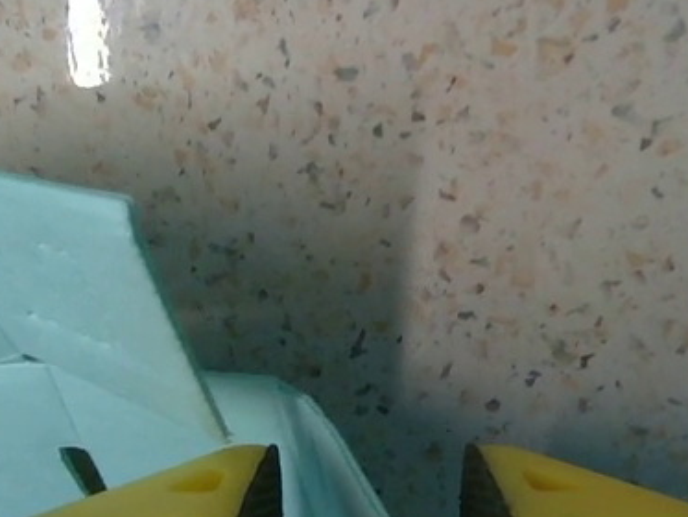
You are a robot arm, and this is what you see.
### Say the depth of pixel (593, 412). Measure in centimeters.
11.0 cm

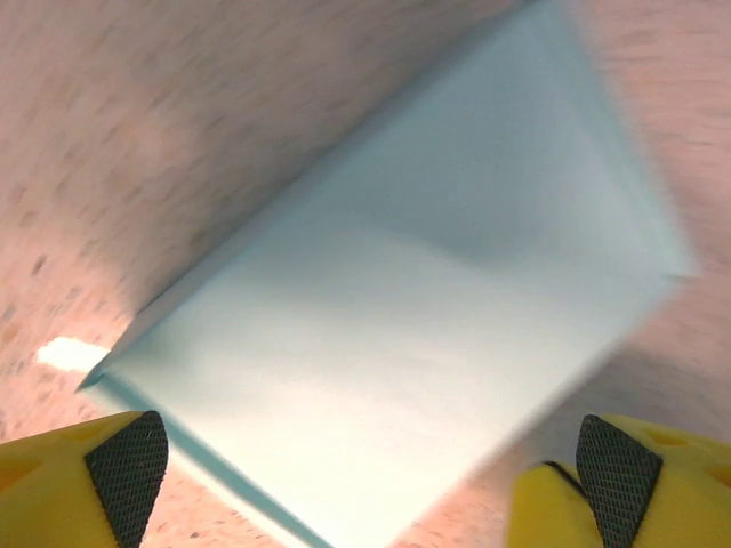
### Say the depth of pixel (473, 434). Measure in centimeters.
14.0 cm

